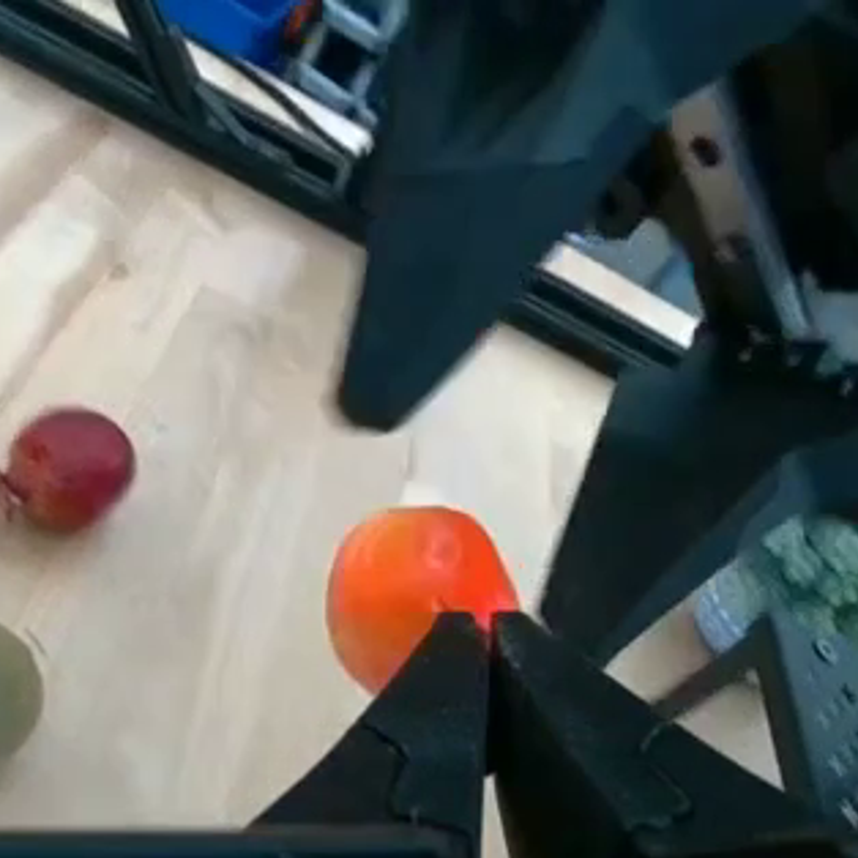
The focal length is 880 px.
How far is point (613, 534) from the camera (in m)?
0.158
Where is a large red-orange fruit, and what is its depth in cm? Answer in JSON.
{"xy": [416, 561], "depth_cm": 12.2}
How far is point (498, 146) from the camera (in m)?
0.111
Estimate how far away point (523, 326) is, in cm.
64.7
